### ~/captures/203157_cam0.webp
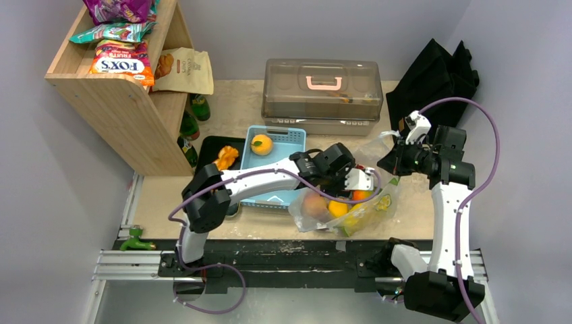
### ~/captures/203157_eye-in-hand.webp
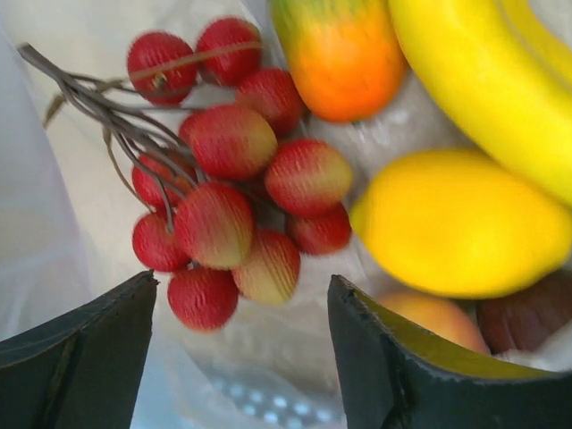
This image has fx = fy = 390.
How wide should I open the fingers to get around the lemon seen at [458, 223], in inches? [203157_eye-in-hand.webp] 3.1
